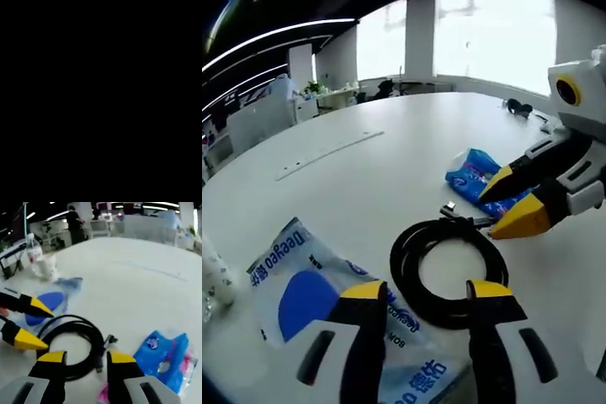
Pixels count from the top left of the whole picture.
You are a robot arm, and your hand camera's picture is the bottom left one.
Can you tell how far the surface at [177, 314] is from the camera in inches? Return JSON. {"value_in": 7.9}
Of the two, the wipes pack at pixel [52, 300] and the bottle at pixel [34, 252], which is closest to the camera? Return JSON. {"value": "wipes pack"}
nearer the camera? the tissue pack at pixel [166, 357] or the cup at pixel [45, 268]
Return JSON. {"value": "tissue pack"}
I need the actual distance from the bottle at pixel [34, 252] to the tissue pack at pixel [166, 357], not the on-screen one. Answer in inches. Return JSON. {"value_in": 18.2}
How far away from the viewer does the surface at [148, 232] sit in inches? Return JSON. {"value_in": 36.2}
